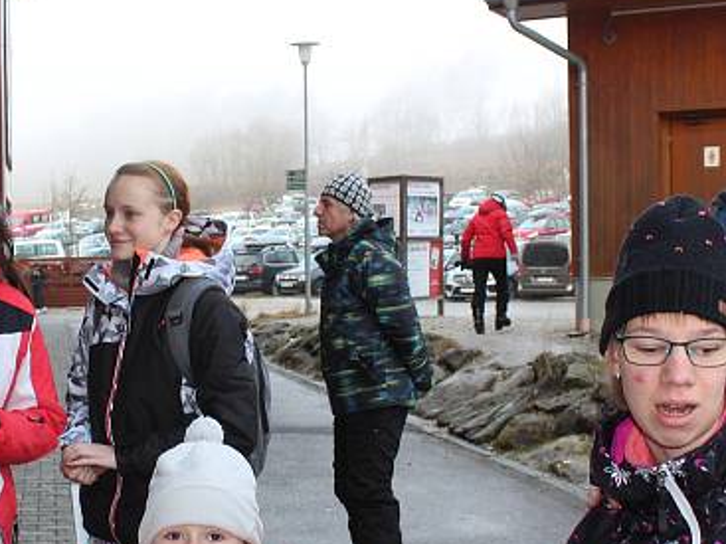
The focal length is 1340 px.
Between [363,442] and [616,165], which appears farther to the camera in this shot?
[616,165]

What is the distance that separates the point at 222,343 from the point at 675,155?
13987mm

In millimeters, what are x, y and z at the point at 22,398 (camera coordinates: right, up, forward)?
(-1013, -377, 3930)

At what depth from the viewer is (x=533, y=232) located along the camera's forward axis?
131 ft

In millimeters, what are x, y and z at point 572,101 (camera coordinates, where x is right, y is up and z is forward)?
(2660, 2157, 17396)

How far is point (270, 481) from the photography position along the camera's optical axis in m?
10.9

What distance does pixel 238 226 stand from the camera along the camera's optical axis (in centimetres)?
7145

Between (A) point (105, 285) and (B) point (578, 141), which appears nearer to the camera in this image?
(A) point (105, 285)

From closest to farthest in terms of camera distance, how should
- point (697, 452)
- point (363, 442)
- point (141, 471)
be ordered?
point (697, 452), point (141, 471), point (363, 442)

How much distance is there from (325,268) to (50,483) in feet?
16.8

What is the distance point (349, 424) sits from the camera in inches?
264

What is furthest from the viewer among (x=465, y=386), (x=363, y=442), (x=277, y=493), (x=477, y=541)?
(x=465, y=386)

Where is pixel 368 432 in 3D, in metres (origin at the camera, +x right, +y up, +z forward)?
(0.03, -0.80, 6.64)

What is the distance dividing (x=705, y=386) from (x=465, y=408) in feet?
38.0

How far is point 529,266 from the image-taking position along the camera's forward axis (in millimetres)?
31987

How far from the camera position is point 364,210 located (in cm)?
700

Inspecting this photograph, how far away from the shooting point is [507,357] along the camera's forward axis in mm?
15342

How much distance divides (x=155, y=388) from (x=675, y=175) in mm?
14077

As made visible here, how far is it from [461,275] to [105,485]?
30.2 m

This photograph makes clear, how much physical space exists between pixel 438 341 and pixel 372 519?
10.8 meters

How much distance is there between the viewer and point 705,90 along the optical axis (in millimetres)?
16670

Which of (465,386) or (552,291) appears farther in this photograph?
(552,291)

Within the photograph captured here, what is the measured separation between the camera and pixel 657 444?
2.29 meters
